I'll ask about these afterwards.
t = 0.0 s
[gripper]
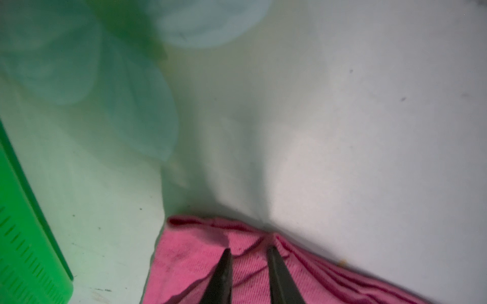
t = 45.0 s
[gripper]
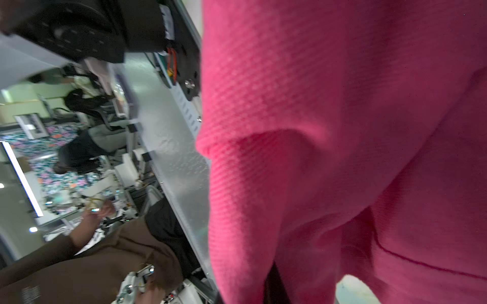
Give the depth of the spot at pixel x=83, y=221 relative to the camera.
29.9 in
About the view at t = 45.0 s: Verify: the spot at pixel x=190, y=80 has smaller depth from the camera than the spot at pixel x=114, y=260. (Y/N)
Y
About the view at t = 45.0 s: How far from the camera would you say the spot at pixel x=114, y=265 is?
27.0 in
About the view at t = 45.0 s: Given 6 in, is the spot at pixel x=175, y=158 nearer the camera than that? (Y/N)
N
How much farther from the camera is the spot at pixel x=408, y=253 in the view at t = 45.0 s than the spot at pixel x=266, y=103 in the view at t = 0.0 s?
1.4 in
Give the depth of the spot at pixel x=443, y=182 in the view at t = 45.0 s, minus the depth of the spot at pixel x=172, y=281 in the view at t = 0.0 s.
-2.0 in
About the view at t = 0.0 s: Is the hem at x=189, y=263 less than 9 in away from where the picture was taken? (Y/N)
Y
